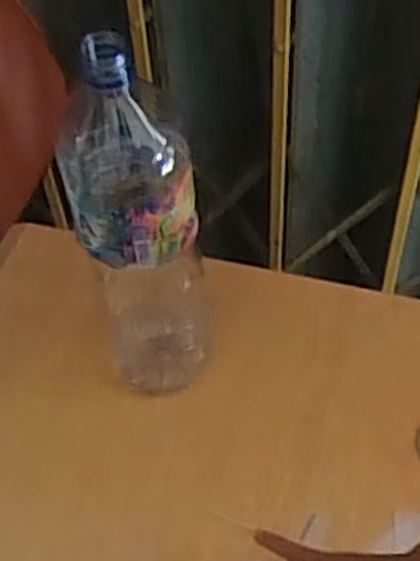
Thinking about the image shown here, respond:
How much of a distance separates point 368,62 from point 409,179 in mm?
142

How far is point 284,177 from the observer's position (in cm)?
104.0

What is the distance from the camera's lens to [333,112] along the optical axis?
991 millimetres

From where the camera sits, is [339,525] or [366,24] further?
[366,24]

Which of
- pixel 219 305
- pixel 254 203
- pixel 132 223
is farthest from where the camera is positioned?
pixel 254 203

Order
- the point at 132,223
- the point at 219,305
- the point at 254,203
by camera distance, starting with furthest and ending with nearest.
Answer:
1. the point at 254,203
2. the point at 219,305
3. the point at 132,223

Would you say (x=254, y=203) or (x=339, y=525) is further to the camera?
(x=254, y=203)

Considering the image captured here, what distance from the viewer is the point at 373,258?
1.086 m

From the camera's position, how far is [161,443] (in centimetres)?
66.0

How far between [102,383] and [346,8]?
491 mm

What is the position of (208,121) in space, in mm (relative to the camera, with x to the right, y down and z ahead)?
(0, -201, 1066)

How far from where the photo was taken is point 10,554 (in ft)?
1.965

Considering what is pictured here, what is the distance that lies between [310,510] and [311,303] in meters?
0.203

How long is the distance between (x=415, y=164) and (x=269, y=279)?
26.8 centimetres

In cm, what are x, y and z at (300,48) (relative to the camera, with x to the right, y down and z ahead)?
(10.3, -25.6, 93.0)

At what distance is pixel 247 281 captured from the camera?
0.757m

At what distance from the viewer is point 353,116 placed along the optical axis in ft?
3.276

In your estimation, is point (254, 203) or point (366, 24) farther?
point (254, 203)

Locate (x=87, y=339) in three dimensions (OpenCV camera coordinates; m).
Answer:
(-0.110, 0.054, 0.725)

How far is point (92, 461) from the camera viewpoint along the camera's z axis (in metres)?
0.653

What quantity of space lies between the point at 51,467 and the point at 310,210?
0.555 meters

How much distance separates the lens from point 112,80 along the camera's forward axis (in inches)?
18.85

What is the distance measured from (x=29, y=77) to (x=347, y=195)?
16.45 inches
